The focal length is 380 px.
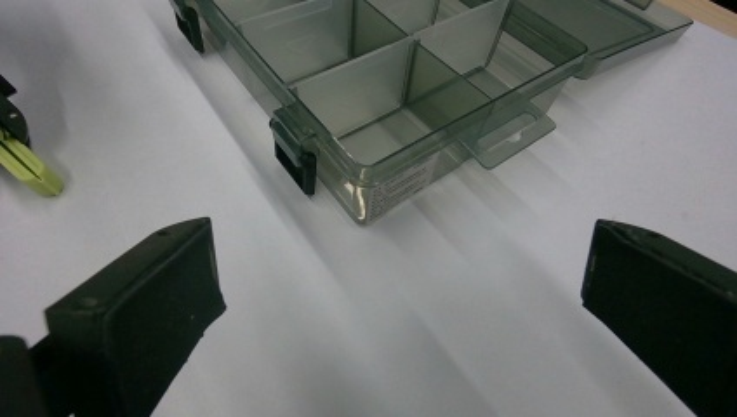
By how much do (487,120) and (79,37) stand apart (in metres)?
0.235

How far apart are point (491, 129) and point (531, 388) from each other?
95 millimetres

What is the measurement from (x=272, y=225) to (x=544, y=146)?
14.1cm

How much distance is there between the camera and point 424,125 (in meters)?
0.192

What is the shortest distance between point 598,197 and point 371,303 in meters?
0.121

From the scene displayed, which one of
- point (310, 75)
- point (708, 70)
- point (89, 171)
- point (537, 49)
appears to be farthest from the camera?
point (708, 70)

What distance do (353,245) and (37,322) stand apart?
0.372 feet

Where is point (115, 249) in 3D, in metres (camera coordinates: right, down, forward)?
(-0.099, 0.016, 0.148)

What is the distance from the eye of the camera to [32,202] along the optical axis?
0.516ft

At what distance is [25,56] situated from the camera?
206 mm

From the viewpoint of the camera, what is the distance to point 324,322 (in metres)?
0.138

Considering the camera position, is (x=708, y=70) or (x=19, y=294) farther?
(x=708, y=70)

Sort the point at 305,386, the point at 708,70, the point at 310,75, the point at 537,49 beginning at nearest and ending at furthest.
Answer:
1. the point at 305,386
2. the point at 537,49
3. the point at 310,75
4. the point at 708,70

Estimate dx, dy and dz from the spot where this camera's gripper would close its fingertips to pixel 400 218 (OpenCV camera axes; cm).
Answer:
(0.5, -0.2, 5.2)

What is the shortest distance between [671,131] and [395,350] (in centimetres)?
19.6

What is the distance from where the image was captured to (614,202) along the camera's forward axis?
17.7 cm

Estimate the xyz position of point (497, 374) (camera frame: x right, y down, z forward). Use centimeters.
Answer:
(4.6, 5.8, 13.2)

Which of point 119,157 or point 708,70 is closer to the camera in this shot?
point 119,157

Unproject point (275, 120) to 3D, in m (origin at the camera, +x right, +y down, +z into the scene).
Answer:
(-0.037, -0.035, 0.151)

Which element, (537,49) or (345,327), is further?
(537,49)

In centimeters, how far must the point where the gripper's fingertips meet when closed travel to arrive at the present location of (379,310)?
4.4

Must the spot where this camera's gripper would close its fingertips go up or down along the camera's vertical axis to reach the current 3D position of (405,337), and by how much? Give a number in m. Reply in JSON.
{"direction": "down", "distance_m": 0.041}

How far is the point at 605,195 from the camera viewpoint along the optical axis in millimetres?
179

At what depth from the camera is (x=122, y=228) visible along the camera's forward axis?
0.503 ft

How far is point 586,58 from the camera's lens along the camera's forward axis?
0.559 ft

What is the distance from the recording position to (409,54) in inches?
6.72

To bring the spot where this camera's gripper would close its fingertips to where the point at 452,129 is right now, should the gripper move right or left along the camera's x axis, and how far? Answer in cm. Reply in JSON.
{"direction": "right", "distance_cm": 2.2}
